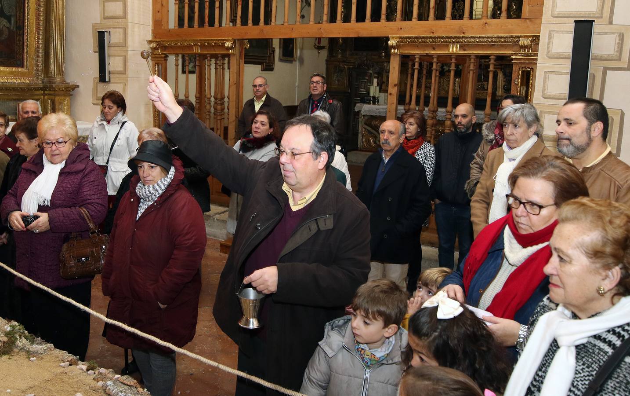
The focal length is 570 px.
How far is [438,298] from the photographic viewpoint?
2.08m

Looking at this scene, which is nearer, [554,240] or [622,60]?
[554,240]

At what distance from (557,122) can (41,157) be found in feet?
10.9

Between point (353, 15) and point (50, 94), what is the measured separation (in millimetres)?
5156

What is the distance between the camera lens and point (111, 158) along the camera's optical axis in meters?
5.99

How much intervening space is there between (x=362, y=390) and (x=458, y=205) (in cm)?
295

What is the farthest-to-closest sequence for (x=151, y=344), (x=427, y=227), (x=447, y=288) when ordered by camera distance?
(x=427, y=227)
(x=151, y=344)
(x=447, y=288)

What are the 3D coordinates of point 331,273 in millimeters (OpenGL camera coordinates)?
(75, -335, -2525)

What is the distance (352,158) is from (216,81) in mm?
4309

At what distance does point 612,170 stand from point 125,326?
2.66 metres

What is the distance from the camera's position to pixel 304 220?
2535mm

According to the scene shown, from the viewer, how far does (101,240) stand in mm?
3684

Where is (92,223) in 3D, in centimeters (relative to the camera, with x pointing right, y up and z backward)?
(-144, -16, -370)

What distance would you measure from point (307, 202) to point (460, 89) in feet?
24.2

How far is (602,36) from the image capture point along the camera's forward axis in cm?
498

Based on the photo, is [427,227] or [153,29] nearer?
[427,227]

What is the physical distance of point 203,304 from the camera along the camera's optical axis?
5.29 meters

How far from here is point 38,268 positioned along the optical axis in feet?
12.1

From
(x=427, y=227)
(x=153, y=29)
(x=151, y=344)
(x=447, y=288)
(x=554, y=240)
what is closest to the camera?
(x=554, y=240)

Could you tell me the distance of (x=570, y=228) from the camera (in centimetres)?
169

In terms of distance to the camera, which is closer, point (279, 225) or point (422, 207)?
point (279, 225)

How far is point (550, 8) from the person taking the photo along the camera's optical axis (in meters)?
5.24

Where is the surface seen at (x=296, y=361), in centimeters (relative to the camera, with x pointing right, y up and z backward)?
(-9, -75, -263)
